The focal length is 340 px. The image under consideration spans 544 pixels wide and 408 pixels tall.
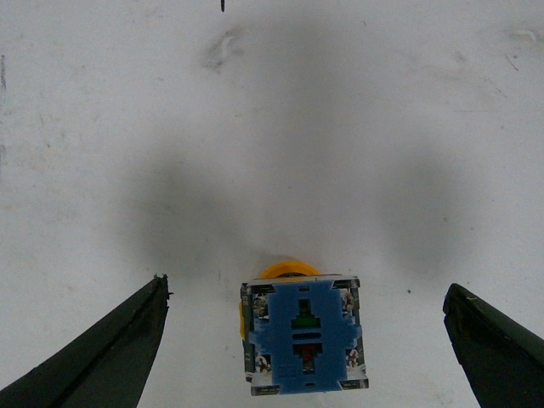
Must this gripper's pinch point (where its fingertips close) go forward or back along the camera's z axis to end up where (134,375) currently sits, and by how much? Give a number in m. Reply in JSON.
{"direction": "back", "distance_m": 0.019}

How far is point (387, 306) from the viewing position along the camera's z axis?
0.545 ft

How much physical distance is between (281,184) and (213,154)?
1.53 inches

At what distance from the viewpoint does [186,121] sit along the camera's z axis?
179mm

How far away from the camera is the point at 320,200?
174 millimetres

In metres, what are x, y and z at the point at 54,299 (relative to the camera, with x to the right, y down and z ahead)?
(-0.107, 0.044, 0.164)

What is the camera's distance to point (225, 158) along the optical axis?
0.176m

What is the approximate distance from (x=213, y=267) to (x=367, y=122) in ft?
0.362

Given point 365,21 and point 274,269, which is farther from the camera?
point 365,21

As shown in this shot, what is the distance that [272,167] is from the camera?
17.6 cm

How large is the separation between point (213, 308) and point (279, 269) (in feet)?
0.121

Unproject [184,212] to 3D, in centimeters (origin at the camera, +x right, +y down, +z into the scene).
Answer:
(-4.5, 0.2, 17.2)

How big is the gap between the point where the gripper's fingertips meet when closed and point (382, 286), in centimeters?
8.2

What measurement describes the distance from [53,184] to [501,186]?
23.4 centimetres

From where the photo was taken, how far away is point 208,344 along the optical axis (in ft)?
0.532

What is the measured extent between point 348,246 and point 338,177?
0.117 feet

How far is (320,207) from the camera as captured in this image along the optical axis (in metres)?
0.173

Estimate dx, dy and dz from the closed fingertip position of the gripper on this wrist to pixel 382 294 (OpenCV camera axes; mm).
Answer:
(45, 21, 65)

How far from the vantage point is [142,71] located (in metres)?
0.183

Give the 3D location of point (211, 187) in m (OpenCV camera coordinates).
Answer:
(-0.031, -0.011, 0.174)

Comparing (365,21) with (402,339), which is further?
(365,21)

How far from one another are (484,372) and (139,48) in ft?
0.678

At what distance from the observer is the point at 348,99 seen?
183mm

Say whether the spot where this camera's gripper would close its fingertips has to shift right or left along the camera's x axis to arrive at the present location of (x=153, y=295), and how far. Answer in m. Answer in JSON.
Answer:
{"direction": "left", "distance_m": 0.040}
